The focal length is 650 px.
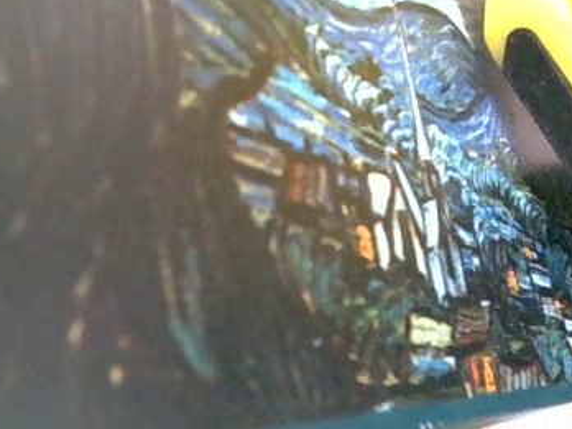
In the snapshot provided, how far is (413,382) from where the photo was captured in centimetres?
5.3

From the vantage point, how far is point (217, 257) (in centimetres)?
4.0

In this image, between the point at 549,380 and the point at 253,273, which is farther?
the point at 549,380

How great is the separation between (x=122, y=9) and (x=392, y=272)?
0.030m

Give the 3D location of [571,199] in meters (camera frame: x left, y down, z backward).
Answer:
(-0.044, -0.002, -0.104)

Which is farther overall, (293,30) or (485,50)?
(485,50)

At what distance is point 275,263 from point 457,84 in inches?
1.61

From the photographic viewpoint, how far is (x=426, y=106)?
0.220 ft

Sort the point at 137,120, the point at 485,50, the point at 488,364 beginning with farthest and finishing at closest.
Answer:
the point at 485,50, the point at 488,364, the point at 137,120

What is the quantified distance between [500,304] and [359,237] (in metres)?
0.025

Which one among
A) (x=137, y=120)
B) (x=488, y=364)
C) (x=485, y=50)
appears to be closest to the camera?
(x=137, y=120)

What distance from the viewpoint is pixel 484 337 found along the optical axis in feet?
0.212

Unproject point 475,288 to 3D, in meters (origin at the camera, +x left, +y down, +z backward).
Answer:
(-0.019, 0.007, -0.065)

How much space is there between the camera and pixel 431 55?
0.233ft

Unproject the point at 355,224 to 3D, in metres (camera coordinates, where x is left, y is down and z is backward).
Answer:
(-0.005, 0.001, -0.052)

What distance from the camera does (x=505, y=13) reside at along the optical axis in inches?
3.21

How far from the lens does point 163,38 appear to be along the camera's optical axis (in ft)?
0.134

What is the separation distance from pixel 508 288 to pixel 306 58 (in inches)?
1.43

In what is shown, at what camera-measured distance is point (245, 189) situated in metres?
0.043

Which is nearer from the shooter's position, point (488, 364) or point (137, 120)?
point (137, 120)

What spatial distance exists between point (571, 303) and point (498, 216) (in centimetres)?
2.5

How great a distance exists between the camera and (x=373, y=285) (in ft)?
0.171
